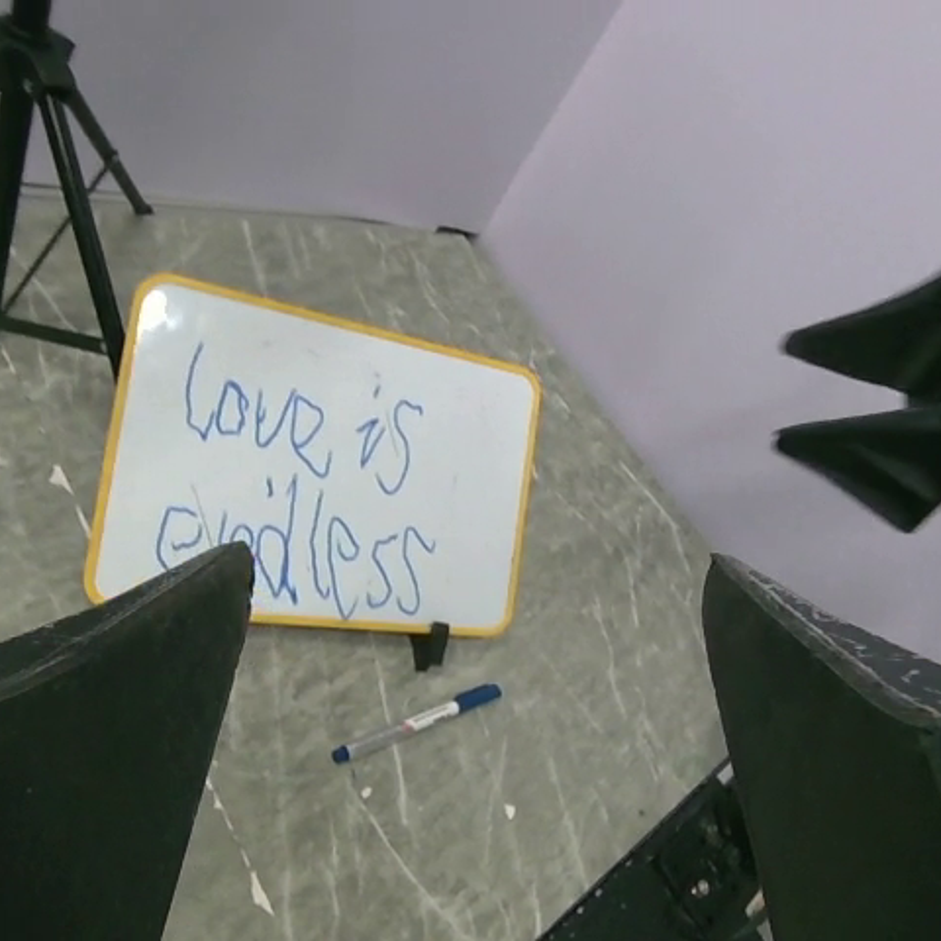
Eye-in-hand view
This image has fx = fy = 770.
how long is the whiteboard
0.297 m

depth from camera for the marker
0.577 m

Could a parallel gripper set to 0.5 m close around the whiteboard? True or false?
True

